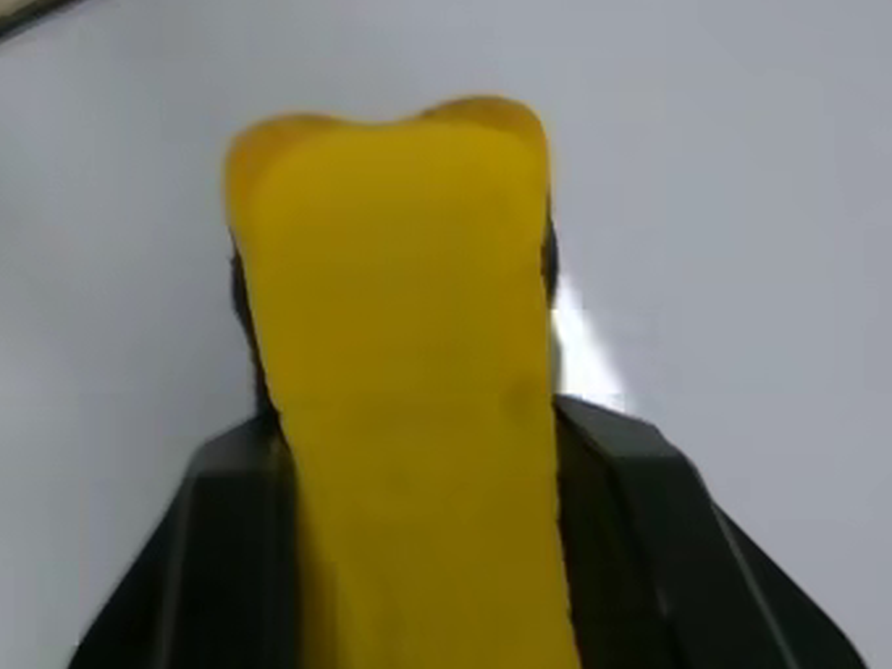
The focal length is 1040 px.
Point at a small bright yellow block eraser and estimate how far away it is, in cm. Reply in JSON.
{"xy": [392, 240], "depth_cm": 9.3}
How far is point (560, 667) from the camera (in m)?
0.082
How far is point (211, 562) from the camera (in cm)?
7.6
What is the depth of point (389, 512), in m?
0.086
